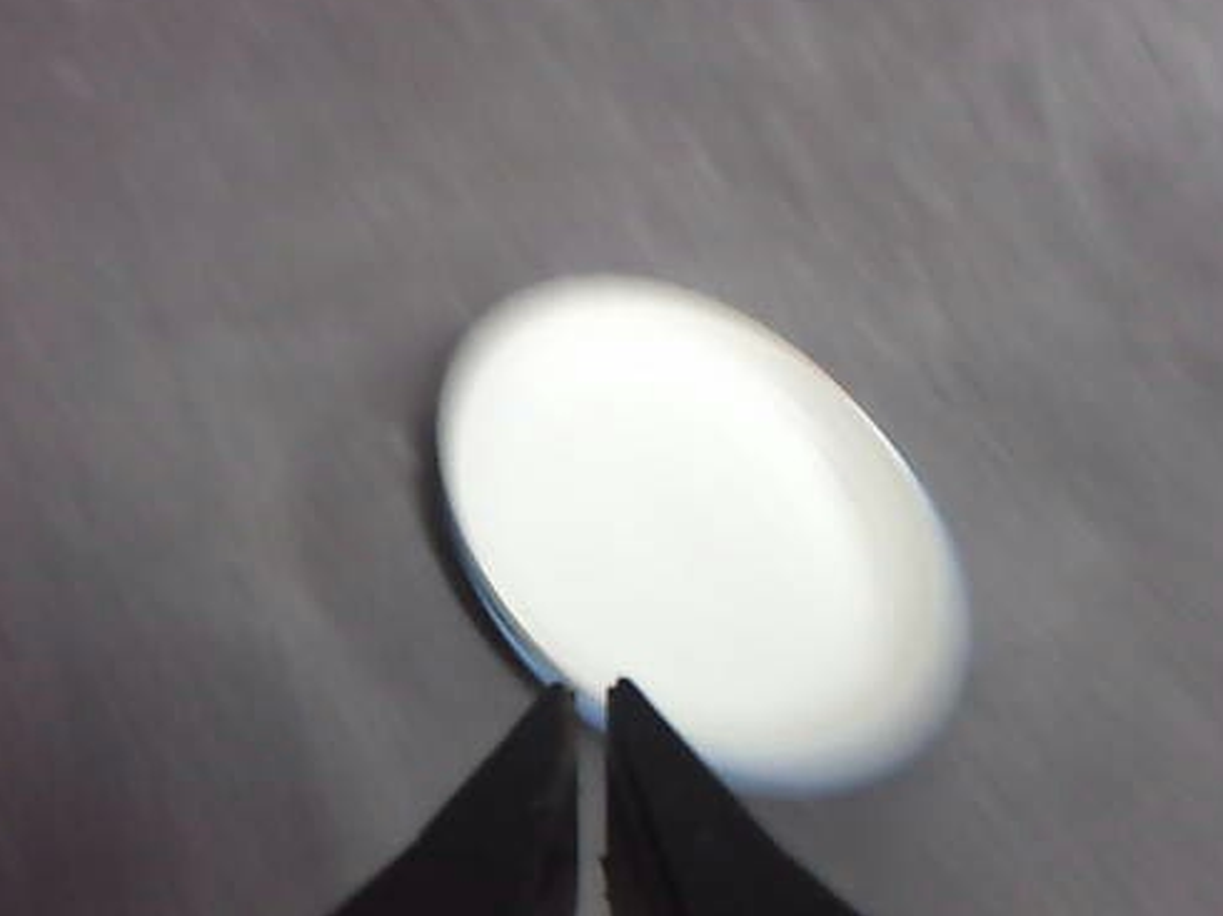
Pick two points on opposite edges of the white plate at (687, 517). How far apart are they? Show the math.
Physical span ≈ 24.0 cm
Edges: (463, 345), (934, 731)
Apparent span = √((934 − 463)² + (731 − 345)²) = 609 px
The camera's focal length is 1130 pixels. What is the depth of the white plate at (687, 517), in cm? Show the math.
Distance = focal length × physical span / apparent span = 1130 × 24.0 / 609 = 44.5 cm
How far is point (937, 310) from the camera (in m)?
0.588
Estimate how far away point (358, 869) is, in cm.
34.0
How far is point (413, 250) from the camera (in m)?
0.512
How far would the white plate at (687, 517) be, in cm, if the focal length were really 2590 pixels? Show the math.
Distance = focal length × physical span / apparent span = 2590 × 24.0 / 609 = 102.1 cm
